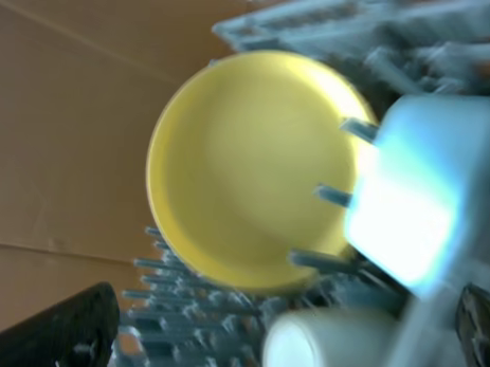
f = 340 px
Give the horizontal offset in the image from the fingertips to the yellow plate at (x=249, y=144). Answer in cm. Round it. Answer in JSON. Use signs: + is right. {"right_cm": -3}
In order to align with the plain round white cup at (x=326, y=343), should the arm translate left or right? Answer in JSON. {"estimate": "right"}
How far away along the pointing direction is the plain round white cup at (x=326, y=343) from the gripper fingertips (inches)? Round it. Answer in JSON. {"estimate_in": 3}
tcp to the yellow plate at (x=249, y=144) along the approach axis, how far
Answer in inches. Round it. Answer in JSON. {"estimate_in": 8}
